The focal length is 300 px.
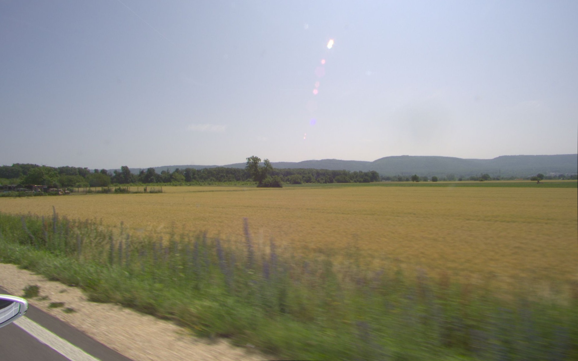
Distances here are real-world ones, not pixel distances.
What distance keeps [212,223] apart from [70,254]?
8110 mm

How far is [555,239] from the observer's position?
10584 millimetres

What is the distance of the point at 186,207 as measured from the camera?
25.3 m

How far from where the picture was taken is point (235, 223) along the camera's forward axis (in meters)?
15.4

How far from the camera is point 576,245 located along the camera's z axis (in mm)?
9370

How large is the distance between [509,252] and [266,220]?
1084 cm

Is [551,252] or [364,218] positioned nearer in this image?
[551,252]

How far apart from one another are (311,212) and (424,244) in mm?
10778

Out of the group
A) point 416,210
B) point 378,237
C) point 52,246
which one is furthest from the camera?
point 416,210

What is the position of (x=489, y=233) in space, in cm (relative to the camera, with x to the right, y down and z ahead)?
(774, 177, 1145)

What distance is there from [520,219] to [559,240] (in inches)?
222

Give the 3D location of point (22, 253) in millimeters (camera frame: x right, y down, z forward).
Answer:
(-6177, 1498, 6834)

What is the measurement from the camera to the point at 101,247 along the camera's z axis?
7535 millimetres

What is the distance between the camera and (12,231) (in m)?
9.91

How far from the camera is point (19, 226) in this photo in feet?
30.8

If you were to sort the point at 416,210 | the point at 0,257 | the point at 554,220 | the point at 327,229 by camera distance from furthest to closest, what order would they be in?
the point at 416,210
the point at 554,220
the point at 327,229
the point at 0,257

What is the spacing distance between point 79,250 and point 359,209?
18.2 m

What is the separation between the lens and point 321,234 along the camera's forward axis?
11.8 m

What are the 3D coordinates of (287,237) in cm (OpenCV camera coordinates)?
(-8, 185, 1101)

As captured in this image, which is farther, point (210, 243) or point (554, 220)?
point (554, 220)

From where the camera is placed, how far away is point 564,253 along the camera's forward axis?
827 cm

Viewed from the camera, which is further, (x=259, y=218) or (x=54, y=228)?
(x=259, y=218)

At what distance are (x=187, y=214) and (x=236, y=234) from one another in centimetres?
803
